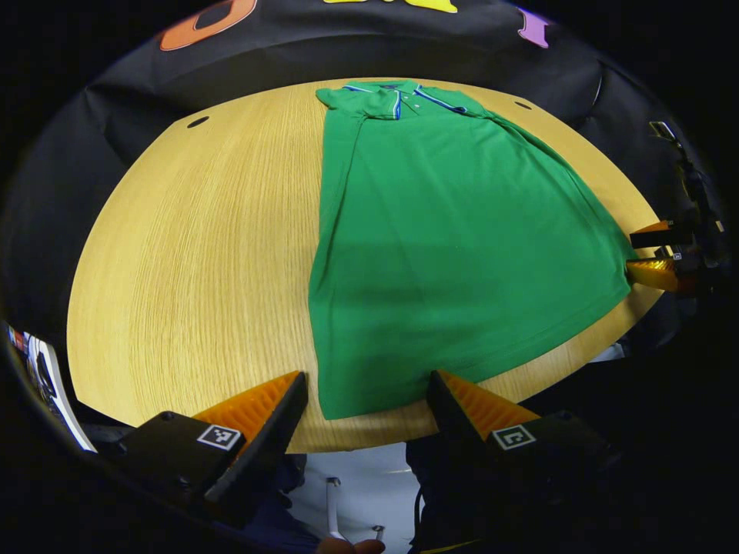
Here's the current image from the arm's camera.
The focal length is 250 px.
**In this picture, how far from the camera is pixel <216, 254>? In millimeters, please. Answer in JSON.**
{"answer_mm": 175}

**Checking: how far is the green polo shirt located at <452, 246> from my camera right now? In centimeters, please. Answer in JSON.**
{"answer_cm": 17.7}

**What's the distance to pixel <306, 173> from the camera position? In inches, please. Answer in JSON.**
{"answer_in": 8.5}

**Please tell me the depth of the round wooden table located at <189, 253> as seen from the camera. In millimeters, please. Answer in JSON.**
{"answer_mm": 176}

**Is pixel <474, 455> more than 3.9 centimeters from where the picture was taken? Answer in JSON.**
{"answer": true}

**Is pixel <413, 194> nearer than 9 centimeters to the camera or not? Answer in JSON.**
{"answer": false}

